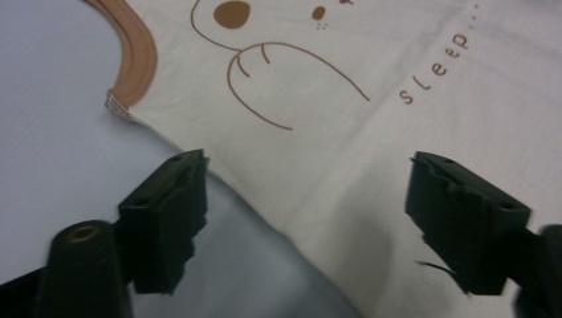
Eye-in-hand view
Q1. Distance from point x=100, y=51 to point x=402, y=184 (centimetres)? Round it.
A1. My estimate is 16 cm.

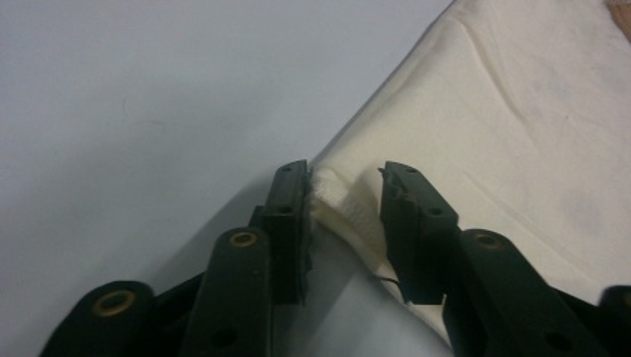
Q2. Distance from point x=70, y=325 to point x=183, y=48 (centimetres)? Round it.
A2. My estimate is 10 cm.

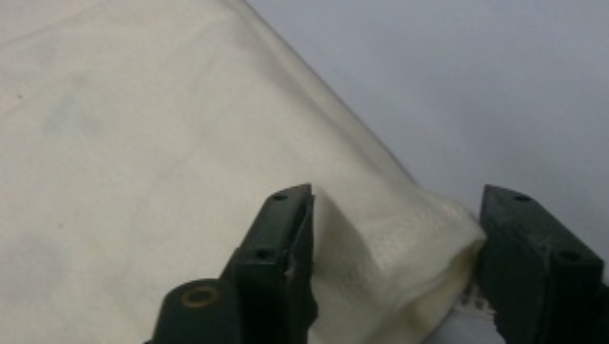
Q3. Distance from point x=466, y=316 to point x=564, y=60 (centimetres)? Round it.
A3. My estimate is 8 cm.

